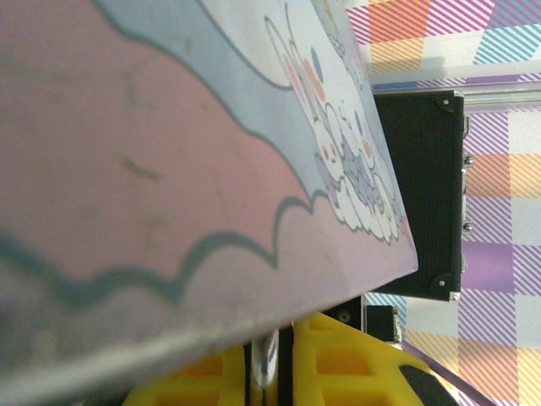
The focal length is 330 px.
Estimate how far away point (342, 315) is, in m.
0.217
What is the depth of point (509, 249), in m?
0.602
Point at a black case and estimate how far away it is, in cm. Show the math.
Pixel: (423, 123)
Edges: (419, 92), (420, 297)
Size in the image = √((420 - 419)² + (297 - 92)²) = 205 px
True size ≈ 29.4 cm
Depth = focal length × true size / size in the image = 330 × 29.4 / 205 = 47.3 cm
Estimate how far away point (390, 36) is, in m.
0.561
